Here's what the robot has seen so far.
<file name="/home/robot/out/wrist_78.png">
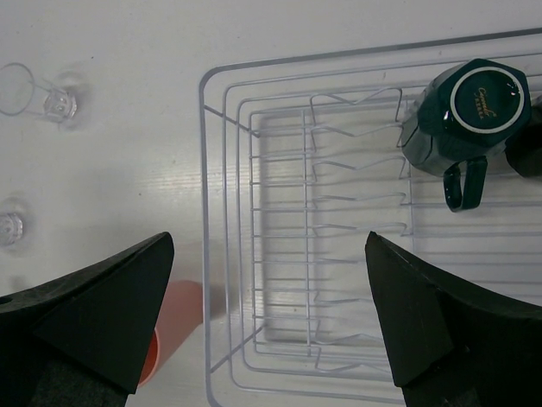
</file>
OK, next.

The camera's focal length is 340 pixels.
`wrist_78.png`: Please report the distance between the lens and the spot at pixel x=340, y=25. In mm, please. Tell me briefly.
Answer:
Depth: 387 millimeters.
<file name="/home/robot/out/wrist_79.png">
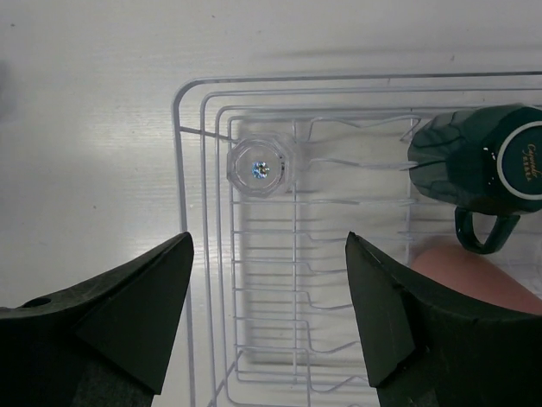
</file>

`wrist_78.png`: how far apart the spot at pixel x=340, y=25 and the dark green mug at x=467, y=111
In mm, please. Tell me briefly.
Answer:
roughly 218 millimeters
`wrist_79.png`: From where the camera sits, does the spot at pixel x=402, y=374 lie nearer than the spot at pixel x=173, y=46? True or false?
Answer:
true
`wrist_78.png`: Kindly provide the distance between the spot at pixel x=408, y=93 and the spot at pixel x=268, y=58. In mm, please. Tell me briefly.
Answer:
Around 168 millimeters.
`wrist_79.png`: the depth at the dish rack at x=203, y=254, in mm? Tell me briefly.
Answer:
Around 364 millimeters.
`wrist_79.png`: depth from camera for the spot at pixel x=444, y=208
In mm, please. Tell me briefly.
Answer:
Close to 332 millimeters.
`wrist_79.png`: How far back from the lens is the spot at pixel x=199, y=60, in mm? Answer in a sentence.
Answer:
It's 337 millimeters away.
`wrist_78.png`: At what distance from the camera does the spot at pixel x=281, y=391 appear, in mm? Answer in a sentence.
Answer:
It's about 396 millimeters away.
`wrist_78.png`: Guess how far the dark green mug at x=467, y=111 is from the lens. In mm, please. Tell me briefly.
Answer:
Around 232 millimeters.
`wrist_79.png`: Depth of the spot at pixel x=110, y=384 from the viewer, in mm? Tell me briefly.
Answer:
83 millimeters from the camera.
